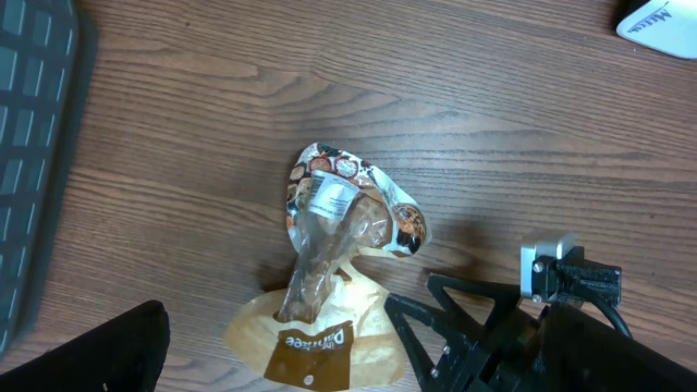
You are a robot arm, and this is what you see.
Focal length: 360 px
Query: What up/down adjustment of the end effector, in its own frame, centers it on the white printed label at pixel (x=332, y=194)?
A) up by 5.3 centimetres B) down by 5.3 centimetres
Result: B)
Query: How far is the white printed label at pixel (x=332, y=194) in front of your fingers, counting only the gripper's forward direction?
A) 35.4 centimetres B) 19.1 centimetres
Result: B)
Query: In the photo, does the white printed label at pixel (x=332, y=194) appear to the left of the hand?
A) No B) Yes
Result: B)
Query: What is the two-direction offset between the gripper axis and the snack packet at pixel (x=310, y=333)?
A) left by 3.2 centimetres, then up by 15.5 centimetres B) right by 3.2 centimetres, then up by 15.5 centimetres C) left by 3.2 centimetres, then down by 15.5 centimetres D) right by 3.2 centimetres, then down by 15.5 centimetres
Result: C)
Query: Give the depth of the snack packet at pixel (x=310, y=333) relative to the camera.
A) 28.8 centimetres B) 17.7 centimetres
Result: A)
